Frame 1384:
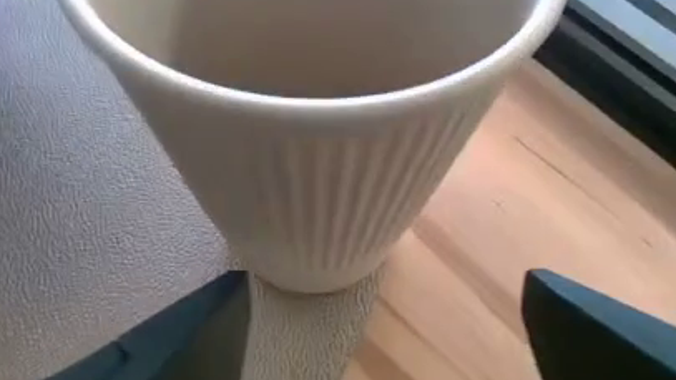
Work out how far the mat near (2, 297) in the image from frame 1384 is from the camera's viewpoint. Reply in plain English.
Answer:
From where the picture was taken, the mat near (2, 297) in the image from frame 1384 is about 16.1cm away.
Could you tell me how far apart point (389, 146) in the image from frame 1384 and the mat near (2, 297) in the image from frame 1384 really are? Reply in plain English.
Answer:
As the crow flies, point (389, 146) in the image from frame 1384 to the mat near (2, 297) in the image from frame 1384 is 14.5cm.
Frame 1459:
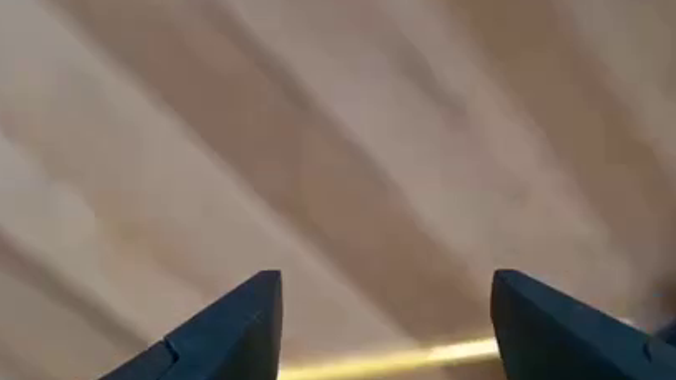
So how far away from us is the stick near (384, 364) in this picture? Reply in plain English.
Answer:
The stick near (384, 364) sits 25.2cm from the camera.
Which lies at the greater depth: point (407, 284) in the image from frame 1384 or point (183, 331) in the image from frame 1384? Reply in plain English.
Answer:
Comparing point (183, 331) in the image from frame 1384 and point (407, 284) in the image from frame 1384, the more distant object is point (407, 284) in the image from frame 1384.
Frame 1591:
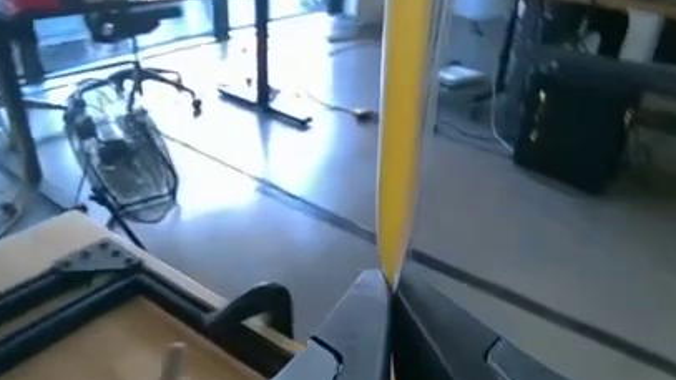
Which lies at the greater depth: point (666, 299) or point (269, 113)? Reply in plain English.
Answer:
Of point (666, 299) and point (269, 113), the one with the larger depth is point (269, 113).
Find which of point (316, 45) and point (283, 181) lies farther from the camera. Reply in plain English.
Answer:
Looking at point (316, 45) and point (283, 181), the one further back is point (316, 45).
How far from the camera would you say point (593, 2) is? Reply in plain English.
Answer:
Point (593, 2) lies at roughly 238.2cm from the camera.
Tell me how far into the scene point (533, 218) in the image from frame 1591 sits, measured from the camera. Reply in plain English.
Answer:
The depth of point (533, 218) in the image from frame 1591 is 223.8cm.
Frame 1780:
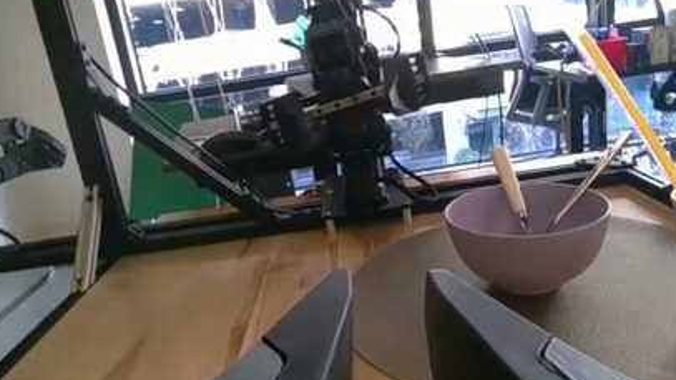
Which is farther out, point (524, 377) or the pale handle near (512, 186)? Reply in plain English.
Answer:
Checking point (524, 377) against the pale handle near (512, 186), the farther from the camera turns out to be the pale handle near (512, 186).
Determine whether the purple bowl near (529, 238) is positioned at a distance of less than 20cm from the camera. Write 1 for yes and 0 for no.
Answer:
0
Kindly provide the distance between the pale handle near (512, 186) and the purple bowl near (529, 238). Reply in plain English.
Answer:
The straight-line distance between the pale handle near (512, 186) and the purple bowl near (529, 238) is 13.5cm.
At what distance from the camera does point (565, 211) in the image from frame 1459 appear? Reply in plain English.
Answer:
Point (565, 211) in the image from frame 1459 has a depth from the camera of 21.8cm.
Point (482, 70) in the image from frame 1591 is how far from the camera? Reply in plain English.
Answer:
The distance between the lens and point (482, 70) in the image from frame 1591 is 342.4cm.
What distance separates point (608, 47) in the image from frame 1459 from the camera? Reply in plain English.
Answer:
The distance from the camera to point (608, 47) in the image from frame 1459 is 19.0cm.
